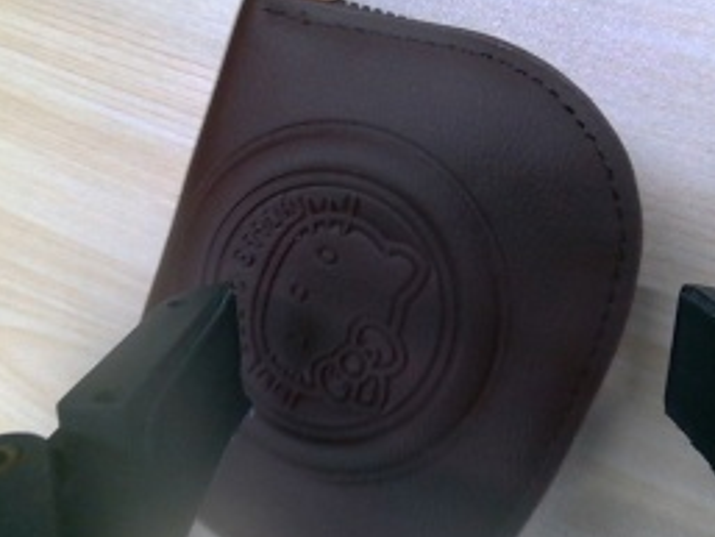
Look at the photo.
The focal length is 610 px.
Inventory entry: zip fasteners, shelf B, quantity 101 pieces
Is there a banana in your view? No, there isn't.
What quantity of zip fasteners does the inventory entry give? The entry gives 101 pieces.
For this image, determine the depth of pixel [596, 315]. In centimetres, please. About 9.3 cm.
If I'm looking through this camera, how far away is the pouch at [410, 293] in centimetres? About 10.3 cm.
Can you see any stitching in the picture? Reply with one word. Yes
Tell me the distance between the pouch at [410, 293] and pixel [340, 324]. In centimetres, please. About 1.4 cm.
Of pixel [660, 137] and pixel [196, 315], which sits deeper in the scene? Pixel [660, 137].
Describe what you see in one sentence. A dark brown leather-like pouch with an embossed cartoon cat emblem lies on a pale wood-grain surface, between my two dark gripper fingers.
